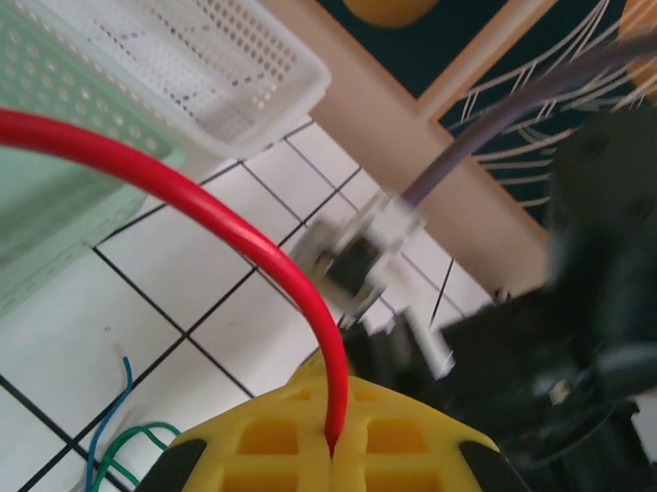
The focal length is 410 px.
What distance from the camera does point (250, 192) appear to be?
1.466ft

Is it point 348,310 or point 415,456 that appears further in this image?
point 348,310

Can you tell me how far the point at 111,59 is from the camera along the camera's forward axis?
27.9 centimetres

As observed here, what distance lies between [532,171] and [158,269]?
51.1cm

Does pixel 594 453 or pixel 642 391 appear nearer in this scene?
pixel 642 391

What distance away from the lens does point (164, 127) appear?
291 mm

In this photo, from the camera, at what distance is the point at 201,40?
50.0 cm

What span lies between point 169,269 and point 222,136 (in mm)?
193

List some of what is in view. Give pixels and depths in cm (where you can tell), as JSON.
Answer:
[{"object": "red cable", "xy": [209, 213]}, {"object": "white basket", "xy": [206, 72], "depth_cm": 51.0}]

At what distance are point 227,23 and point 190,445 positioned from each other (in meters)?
0.526

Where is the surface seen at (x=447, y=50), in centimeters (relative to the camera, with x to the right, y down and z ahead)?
(16.4, -26.9, 54.8)

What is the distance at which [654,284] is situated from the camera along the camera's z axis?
0.110 metres

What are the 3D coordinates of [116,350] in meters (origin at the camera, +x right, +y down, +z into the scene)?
(-0.146, 0.071, 0.280)

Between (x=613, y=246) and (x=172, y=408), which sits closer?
(x=613, y=246)

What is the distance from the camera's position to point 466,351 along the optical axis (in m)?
0.170

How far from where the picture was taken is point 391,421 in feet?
0.236

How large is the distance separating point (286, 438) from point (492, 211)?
2.033 feet

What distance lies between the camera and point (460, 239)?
0.667 metres
